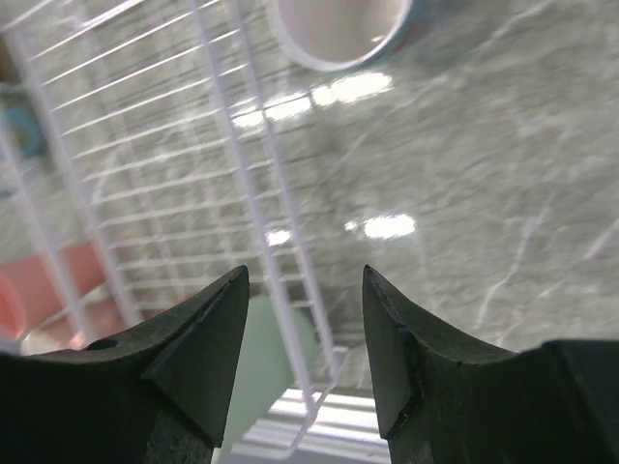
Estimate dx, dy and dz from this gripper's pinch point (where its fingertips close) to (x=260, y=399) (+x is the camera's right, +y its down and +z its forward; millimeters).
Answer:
(-36, 106, 129)

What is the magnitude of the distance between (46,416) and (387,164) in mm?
305

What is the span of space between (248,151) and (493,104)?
222 mm

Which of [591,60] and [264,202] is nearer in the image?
[591,60]

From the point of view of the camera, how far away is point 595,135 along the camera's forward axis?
0.260 meters

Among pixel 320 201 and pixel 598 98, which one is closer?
pixel 598 98

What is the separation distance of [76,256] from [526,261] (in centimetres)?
51.0

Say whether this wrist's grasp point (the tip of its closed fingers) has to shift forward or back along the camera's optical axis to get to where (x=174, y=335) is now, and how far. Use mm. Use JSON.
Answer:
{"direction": "back", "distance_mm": 67}

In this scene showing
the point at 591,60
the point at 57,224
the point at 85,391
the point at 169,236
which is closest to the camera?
the point at 85,391

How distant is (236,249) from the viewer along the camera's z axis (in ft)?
1.387

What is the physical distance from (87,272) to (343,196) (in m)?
0.358

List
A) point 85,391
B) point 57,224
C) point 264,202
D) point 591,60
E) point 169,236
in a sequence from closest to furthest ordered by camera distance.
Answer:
point 85,391, point 591,60, point 264,202, point 169,236, point 57,224

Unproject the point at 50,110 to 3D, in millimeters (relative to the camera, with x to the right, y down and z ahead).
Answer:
(-337, -151, 476)

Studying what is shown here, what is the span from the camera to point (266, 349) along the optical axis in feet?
0.988

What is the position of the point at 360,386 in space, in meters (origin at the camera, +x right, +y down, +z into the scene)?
(0.047, 0.170, 0.413)

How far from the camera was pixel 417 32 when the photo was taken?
11.22 inches

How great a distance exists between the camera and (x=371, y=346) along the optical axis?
119 millimetres

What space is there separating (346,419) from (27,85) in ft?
1.869

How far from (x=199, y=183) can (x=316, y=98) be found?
165 mm

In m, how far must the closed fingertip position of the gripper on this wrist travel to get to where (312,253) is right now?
0.235

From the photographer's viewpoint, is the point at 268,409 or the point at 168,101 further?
the point at 168,101

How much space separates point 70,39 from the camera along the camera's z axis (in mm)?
426

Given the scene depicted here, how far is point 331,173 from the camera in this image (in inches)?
13.73

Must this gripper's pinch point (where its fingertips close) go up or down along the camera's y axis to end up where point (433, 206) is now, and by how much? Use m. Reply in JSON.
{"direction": "up", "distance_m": 0.038}

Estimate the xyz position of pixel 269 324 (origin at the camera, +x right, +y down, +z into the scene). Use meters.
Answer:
(-0.040, 0.080, 0.324)

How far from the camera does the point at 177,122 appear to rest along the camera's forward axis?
40.1cm

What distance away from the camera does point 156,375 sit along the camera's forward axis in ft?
0.221
